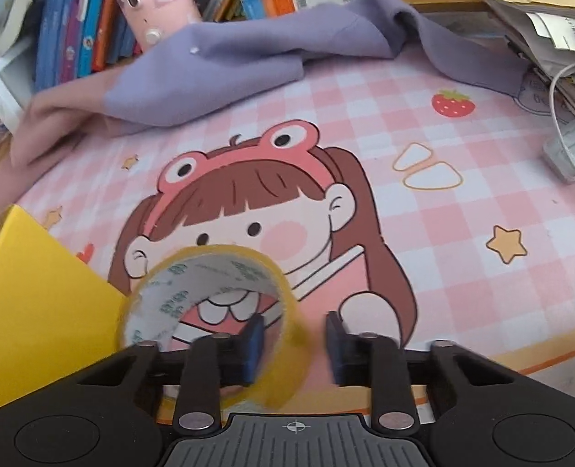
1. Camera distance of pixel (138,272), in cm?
That's 22.7 cm.
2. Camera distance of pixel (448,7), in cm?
That's 30.6 cm.
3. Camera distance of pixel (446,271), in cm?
That's 17.1 cm.
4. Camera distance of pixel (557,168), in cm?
That's 17.9 cm.
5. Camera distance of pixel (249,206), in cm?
That's 23.5 cm.
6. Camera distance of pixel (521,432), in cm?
That's 4.6 cm.
